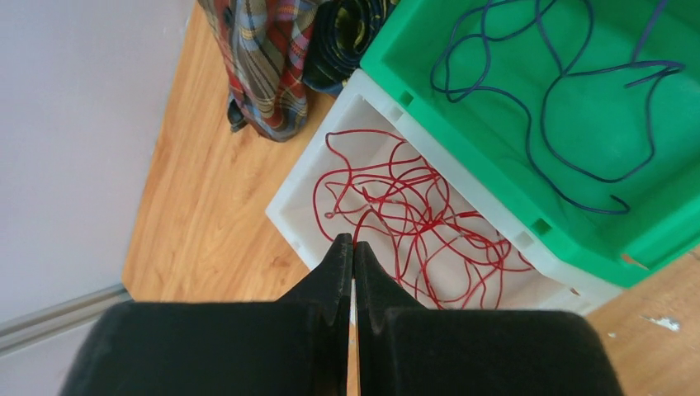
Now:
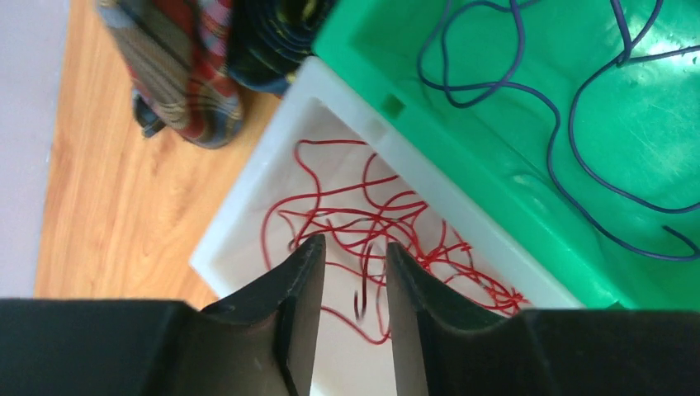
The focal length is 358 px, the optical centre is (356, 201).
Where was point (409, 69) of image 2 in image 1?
[423, 79]
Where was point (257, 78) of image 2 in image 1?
[321, 84]
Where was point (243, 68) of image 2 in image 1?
[313, 78]
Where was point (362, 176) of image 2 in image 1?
[392, 161]
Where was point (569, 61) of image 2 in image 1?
[540, 75]
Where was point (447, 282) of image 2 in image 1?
[453, 244]
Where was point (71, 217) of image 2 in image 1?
[163, 198]
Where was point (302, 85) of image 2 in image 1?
[351, 87]
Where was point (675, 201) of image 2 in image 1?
[615, 174]
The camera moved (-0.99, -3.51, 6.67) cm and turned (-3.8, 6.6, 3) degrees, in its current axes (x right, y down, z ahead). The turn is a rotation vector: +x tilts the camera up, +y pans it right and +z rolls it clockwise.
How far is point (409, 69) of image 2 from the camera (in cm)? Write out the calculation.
Same point in image 1: (423, 79)
Lens distortion: small
Without the rotation = (423, 79) rotated by (3.8, -6.6, -3) degrees = (375, 51)
Disparity in x = 375 − 409 = -34 px
Pixels from centre = 375 − 356 = 19 px
Depth = (focal length × move right − pixels from centre × move ahead) ÷ disparity = (358 × (-0.99) − 19 × 6.67) ÷ (-34) = (-354.42 − 126.73) ÷ (-34) = -481.15 ÷ (-34) = 14.2 cm
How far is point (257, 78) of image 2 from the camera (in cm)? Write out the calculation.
Same point in image 1: (321, 84)
Lens distortion: small
Without the rotation = (321, 84) rotated by (3.8, -6.6, -3) degrees = (270, 58)
Disparity in y = 58 − 78 = -20 px
Pixels from centre = 58 − 201 = -143 px
Depth = (focal length × move down − pixels from centre × move ahead) ÷ disparity = (358 × (-3.51) − (-143) × 6.67) ÷ (-20) = (-1256.58 − (-953.81)) ÷ (-20) = -302.77 ÷ (-20) = 15.1 cm
